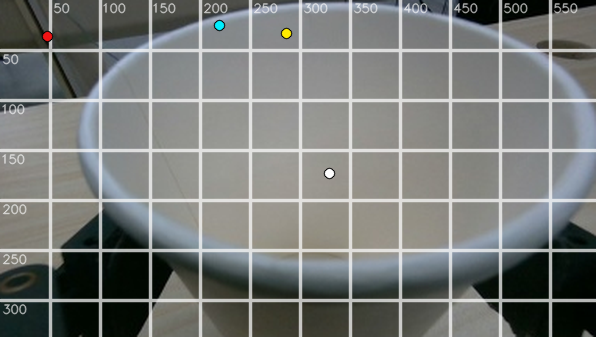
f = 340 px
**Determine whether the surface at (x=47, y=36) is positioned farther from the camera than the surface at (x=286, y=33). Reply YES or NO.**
YES

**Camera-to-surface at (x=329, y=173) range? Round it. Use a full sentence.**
The range from the camera to the surface at (x=329, y=173) is 0.13 m.

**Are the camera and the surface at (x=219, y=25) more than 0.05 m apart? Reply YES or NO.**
YES

